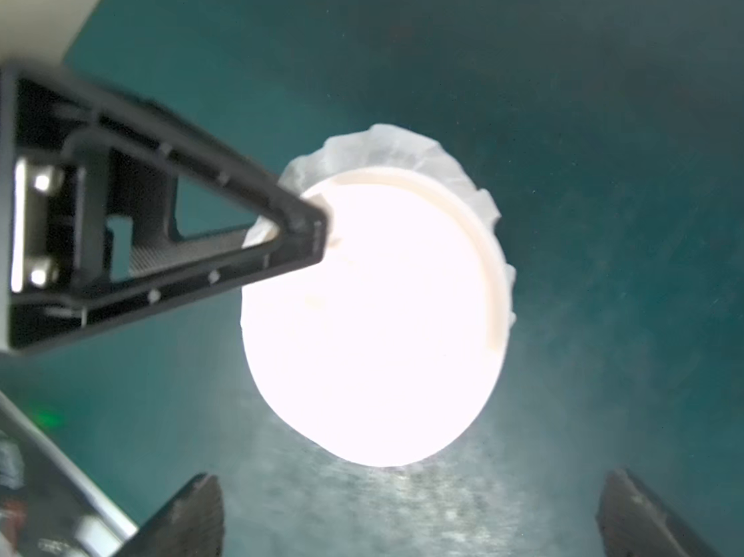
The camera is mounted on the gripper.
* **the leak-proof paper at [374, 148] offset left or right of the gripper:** 0.009 m left.
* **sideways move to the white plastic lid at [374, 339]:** 0.007 m left.
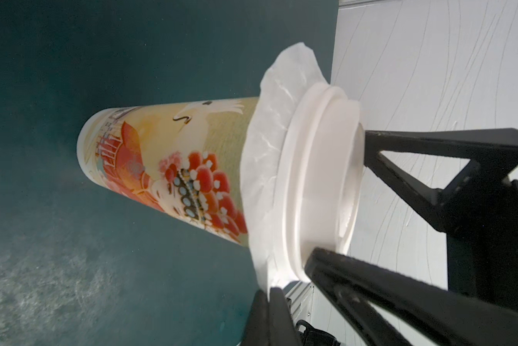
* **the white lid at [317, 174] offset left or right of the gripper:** 0.018 m right.
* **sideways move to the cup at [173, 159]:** 0.045 m left.
